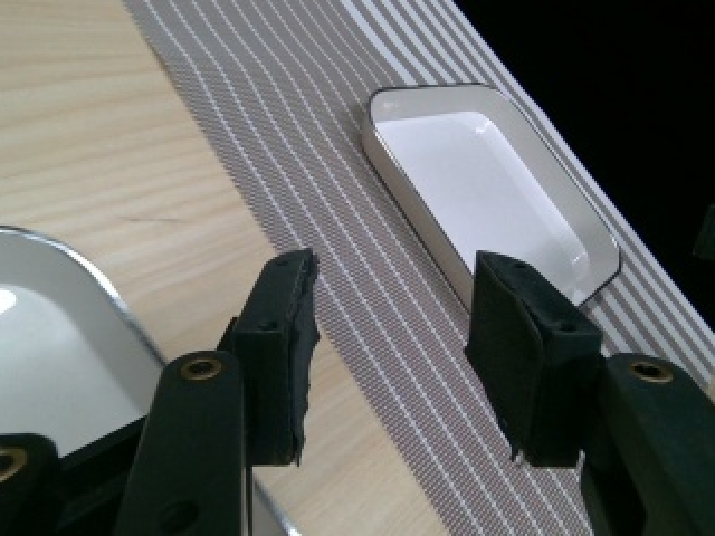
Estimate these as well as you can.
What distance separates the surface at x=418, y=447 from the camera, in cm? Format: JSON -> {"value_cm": 18.7}
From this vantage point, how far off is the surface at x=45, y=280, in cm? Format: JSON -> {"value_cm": 13.5}
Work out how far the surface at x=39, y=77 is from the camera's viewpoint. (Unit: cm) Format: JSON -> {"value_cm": 18.0}
